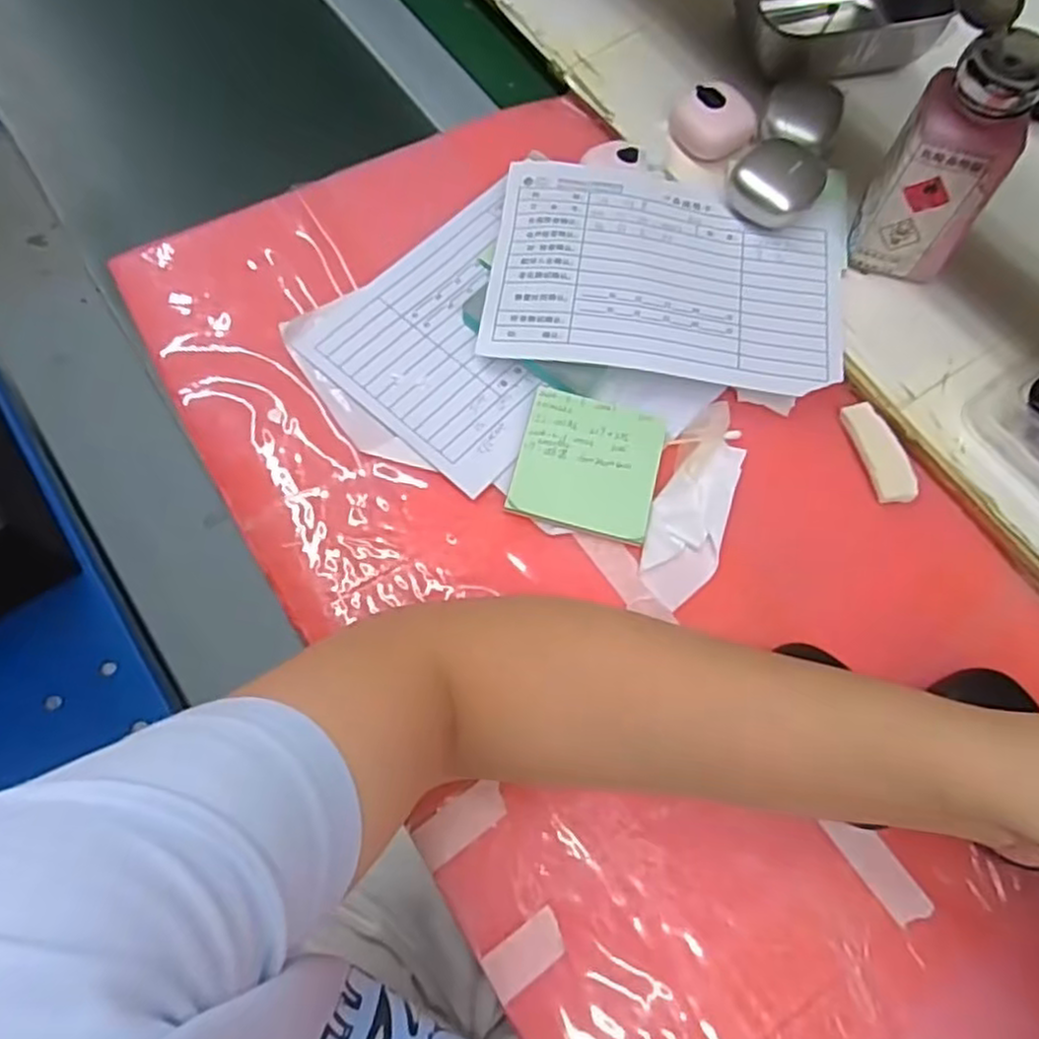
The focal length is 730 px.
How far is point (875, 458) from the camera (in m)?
0.413
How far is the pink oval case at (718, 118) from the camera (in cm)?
47.4
